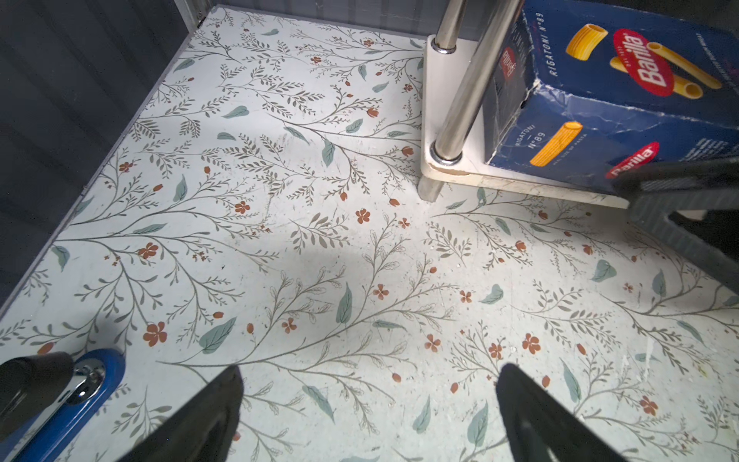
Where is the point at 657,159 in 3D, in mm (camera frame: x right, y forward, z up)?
(220, 198, 52)

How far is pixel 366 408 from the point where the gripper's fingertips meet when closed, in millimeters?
140

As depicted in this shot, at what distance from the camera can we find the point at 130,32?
1.157 feet

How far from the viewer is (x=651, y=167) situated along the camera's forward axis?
19.6cm

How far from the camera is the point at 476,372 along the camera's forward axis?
0.738ft

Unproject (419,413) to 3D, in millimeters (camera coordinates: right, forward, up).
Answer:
(40, 209, -137)

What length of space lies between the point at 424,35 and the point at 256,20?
28.7 centimetres

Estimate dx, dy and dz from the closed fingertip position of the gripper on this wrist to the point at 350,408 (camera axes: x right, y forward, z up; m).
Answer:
(-0.015, 0.113, -0.081)

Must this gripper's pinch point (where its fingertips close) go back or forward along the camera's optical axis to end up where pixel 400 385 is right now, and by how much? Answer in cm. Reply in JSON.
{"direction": "forward", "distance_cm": 12.2}

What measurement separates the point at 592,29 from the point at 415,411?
0.342 m

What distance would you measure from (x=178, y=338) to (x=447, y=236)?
26.4cm

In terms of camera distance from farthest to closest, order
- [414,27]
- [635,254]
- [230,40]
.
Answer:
1. [414,27]
2. [230,40]
3. [635,254]

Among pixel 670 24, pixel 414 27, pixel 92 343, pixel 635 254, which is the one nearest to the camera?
pixel 92 343

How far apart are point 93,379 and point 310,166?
0.248 m

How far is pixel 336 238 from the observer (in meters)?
0.268

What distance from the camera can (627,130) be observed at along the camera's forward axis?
0.187 m

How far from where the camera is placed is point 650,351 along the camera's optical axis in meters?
0.245

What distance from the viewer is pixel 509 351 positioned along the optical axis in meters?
0.235

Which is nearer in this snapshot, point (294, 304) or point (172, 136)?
point (294, 304)

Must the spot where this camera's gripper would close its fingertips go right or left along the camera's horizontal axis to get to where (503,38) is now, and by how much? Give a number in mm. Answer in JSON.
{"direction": "right", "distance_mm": 77}

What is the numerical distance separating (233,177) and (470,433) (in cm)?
32.2

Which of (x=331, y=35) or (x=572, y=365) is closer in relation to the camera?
(x=572, y=365)

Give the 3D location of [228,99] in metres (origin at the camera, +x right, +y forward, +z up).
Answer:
(-0.185, 0.338, 0.161)

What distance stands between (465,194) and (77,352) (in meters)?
0.385

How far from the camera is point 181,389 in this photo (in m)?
0.203

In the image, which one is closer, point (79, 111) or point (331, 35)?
point (79, 111)

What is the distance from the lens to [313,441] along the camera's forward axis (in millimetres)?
196
